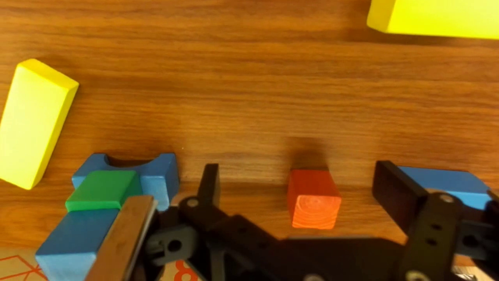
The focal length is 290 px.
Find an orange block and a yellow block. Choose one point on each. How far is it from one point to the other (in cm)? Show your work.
Orange block: at (314, 197), depth ≈ 18.9 cm
Yellow block: at (42, 92), depth ≈ 17.5 cm
Gap in the image plane ≈ 18.2 cm
Depth gap = 18.9 − 17.5 = 1.4 cm
Total distance = √(gap in the image plane² + depth gap²) = √(18.2² + 1.4²) = 18.3 cm
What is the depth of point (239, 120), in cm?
19.8
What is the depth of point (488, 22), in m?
0.139
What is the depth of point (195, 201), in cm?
11.7
